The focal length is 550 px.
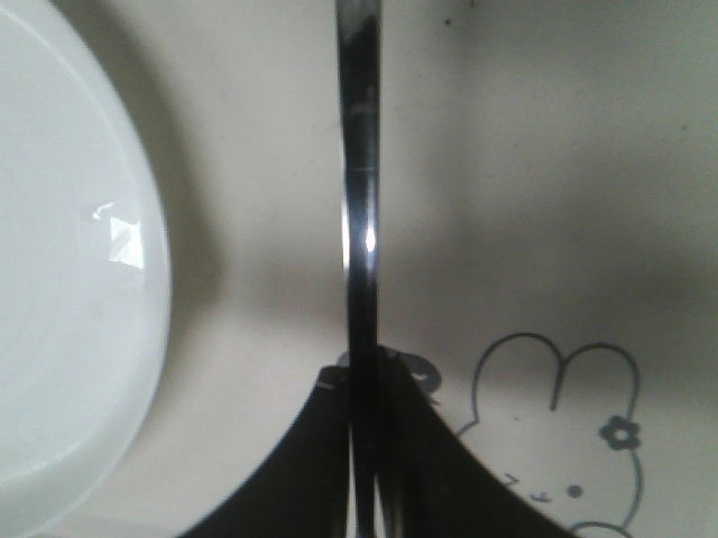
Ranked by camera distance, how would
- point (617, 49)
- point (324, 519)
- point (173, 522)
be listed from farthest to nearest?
point (173, 522), point (617, 49), point (324, 519)

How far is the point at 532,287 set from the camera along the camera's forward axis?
0.162m

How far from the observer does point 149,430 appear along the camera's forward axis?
0.178 m

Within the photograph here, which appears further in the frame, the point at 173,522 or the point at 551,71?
the point at 173,522

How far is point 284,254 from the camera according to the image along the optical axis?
164mm

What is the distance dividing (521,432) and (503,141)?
8.8cm

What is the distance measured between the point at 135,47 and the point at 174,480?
13.4 cm

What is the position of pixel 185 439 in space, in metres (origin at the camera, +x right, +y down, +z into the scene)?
(-0.054, 0.059, 0.178)

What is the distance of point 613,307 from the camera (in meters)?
0.162

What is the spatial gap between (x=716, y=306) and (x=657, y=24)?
0.080 metres

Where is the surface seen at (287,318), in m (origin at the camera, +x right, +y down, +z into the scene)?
(-0.021, 0.019, 0.168)

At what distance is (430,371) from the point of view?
169mm

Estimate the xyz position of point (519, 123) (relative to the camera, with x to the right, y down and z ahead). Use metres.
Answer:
(0.046, -0.037, 0.154)

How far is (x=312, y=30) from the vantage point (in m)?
0.153

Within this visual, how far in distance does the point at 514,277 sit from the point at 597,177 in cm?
3.6

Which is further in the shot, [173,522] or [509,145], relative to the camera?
[173,522]

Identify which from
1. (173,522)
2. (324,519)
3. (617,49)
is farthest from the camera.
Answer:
(173,522)

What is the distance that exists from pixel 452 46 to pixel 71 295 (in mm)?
133

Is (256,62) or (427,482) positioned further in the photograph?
(256,62)

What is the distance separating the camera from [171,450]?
0.587 ft

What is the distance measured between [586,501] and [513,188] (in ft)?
0.328

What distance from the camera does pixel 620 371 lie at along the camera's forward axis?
165 millimetres

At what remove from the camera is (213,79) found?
15.6 centimetres
